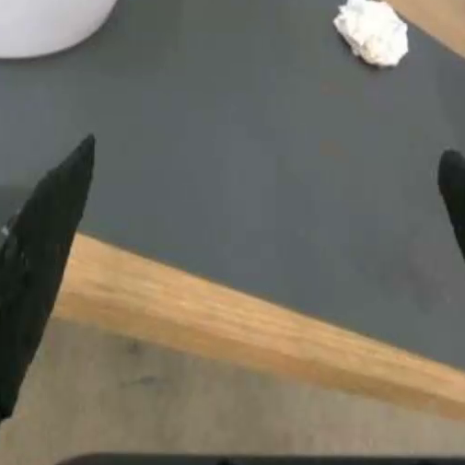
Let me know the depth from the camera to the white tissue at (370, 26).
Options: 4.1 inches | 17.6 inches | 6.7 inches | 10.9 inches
17.6 inches

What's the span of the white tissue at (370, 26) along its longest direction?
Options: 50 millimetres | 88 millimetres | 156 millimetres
88 millimetres

